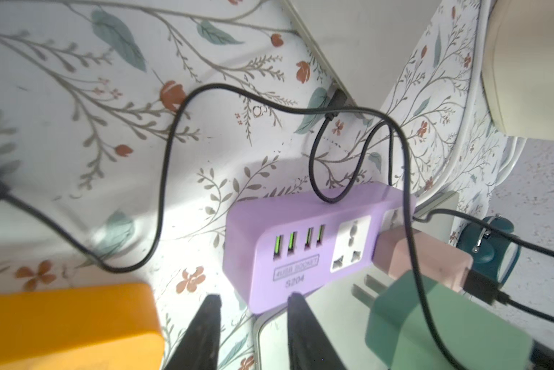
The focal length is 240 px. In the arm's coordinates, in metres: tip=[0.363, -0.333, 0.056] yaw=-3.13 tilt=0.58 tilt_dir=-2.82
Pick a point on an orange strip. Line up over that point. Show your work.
Orange strip: pixel (41, 329)
Going straight down, the gripper lands at: (216, 245)
Error right in the picture ≈ -0.070 m
Error up in the picture ≈ 0.001 m
Picture right, in the arm's axes = (cos(yaw), sin(yaw)) = (cos(-3.13), sin(-3.13)) = (-1.000, -0.012)
Picture up, in the arm's axes = (-sin(yaw), cos(yaw)) = (0.012, -1.000)
Move = error right × picture right + error up × picture up = -0.070 × (-1.000, -0.012) + 0.001 × (0.012, -1.000) = (0.070, 0.000) m
New position = tip + move = (0.363, -0.333) + (0.070, 0.000) = (0.433, -0.333) m
Distance to move = √(0.070² + 0.000²) = 0.070 m
Lined up before moving (within 0.02 m)? 0.070 ≥ 0.02, so no
